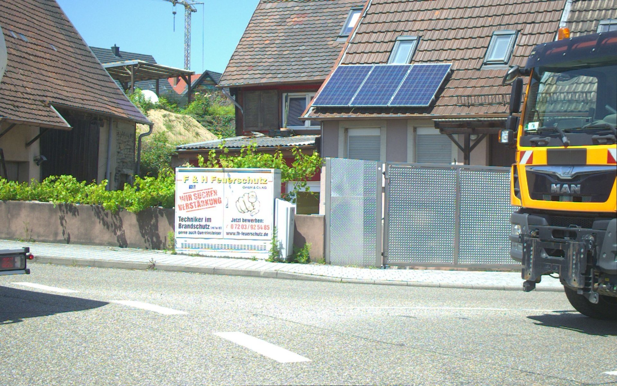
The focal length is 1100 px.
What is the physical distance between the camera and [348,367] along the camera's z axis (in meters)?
8.38

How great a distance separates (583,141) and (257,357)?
13.3 feet

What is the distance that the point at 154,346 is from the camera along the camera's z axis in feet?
30.6

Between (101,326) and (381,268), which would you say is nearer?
(101,326)

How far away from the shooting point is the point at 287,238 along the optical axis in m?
19.0

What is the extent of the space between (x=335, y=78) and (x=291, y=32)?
294 cm

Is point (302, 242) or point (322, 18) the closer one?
point (302, 242)

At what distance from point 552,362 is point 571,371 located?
45 centimetres

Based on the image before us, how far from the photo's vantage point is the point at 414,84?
2527 centimetres

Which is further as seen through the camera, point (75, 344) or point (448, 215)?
point (448, 215)

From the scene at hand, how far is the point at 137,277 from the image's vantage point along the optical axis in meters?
16.3

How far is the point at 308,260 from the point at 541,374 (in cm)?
1097

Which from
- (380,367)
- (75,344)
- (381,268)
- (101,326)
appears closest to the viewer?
(380,367)

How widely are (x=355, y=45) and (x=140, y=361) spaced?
64.1 feet

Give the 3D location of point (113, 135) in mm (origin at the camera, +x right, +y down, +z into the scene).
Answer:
(-5575, -1531, 31908)

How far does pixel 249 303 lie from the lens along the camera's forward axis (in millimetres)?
12994

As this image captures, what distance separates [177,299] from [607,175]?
5.42 meters

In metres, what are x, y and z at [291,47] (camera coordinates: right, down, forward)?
(-0.41, -3.96, 30.94)

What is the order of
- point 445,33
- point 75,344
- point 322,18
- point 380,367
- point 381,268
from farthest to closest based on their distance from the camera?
point 322,18 > point 445,33 > point 381,268 > point 75,344 > point 380,367

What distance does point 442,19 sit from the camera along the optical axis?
26.7 m

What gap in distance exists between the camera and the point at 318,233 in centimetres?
1957

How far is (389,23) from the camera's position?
27.3 metres

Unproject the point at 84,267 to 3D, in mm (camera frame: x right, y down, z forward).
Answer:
(-3566, 1257, 17716)
